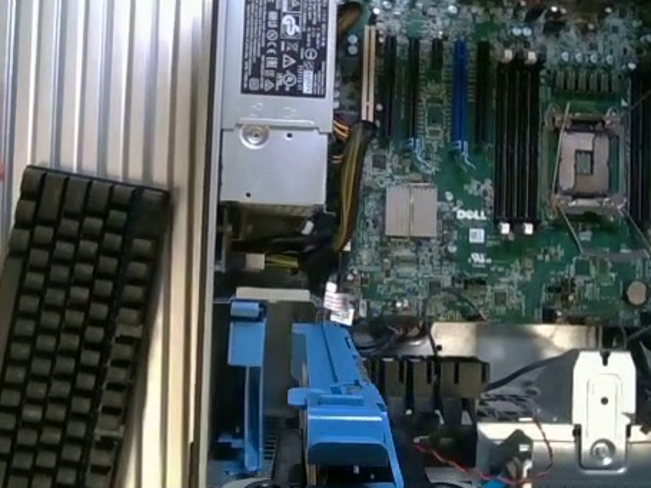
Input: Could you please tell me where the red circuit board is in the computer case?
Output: The circuit board is green, at upper right.
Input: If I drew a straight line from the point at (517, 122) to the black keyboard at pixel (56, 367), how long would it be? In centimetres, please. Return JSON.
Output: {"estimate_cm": 44.2}
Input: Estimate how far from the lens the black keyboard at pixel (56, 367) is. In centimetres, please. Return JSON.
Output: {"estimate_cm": 44.7}
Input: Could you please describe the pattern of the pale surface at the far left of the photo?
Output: Parallel ridges or stripes
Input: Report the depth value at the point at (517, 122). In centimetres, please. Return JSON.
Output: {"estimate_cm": 50.0}
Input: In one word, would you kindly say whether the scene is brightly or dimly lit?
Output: Brightly
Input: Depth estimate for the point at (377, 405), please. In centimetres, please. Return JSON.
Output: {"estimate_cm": 12.2}
